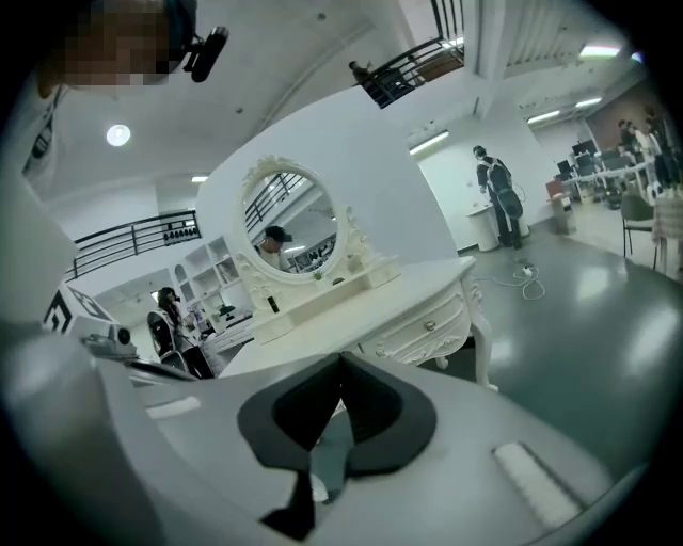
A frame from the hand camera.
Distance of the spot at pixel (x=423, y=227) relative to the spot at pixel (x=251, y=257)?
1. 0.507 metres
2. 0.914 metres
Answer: 2
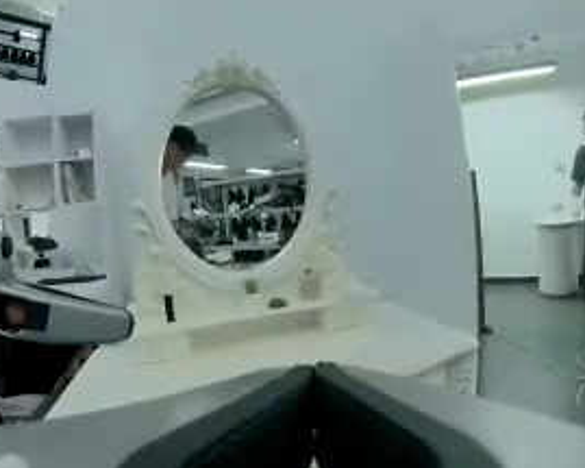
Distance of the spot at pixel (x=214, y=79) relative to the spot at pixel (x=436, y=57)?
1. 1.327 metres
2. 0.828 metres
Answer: 2
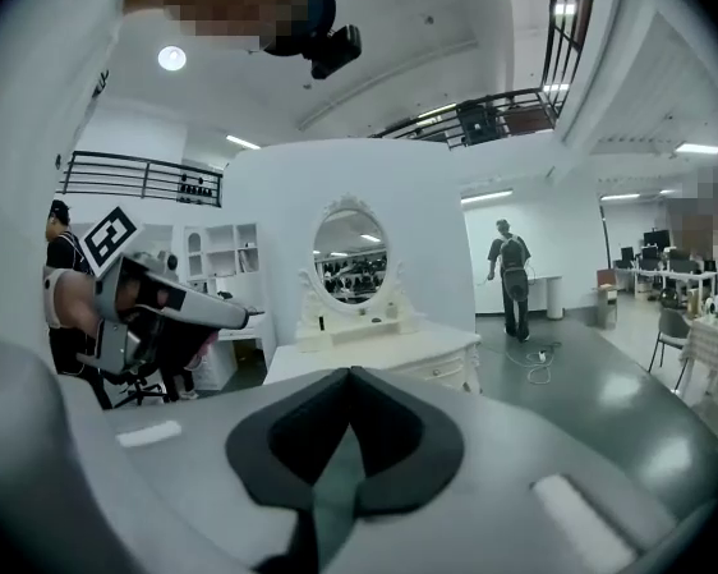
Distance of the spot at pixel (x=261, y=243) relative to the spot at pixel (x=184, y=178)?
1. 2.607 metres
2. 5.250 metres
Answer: 1
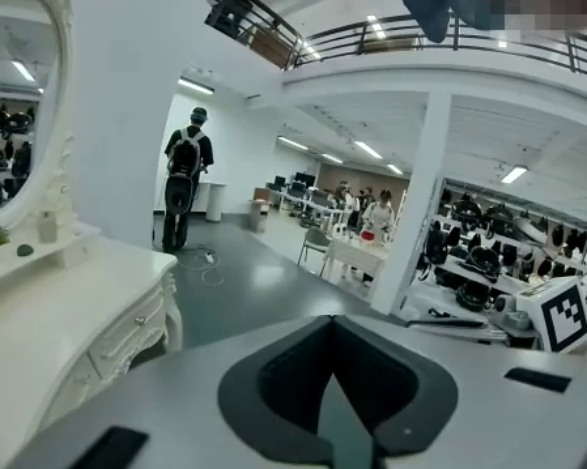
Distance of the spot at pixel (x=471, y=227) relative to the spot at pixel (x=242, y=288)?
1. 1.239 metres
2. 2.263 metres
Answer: 2
